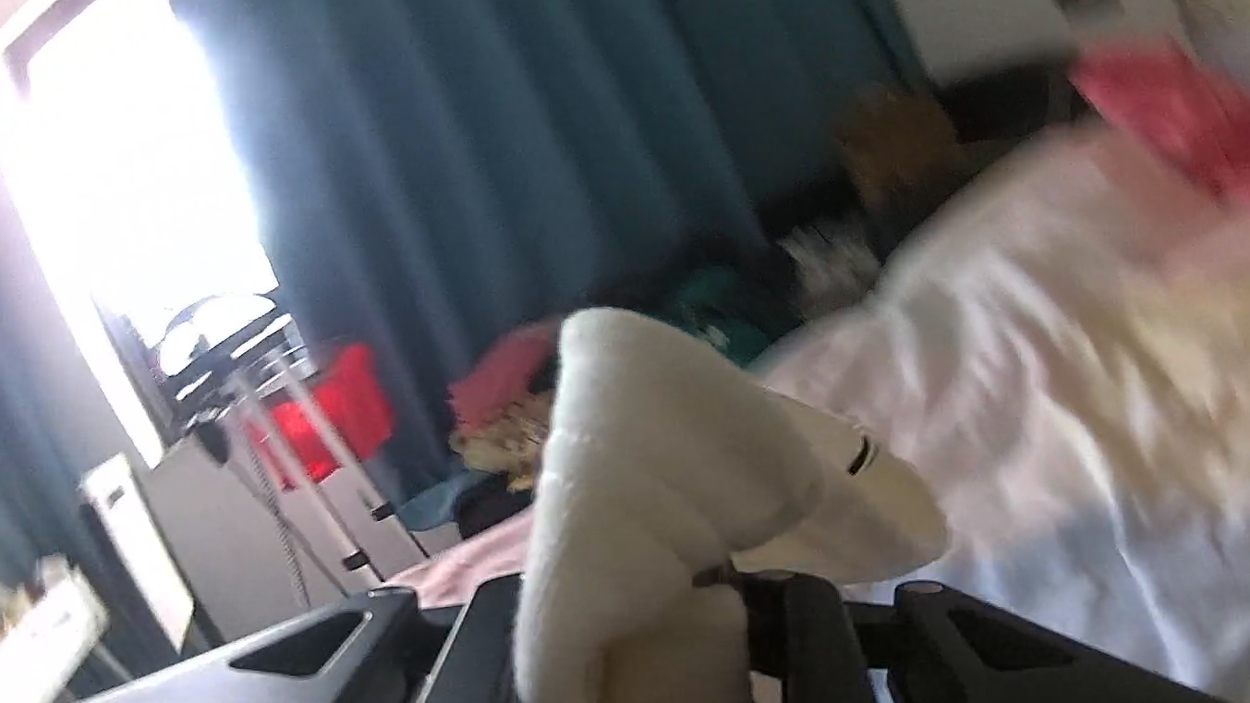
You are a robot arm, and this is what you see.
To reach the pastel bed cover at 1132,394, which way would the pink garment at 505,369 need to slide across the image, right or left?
Right.

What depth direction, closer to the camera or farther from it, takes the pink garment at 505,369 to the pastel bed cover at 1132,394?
Closer.

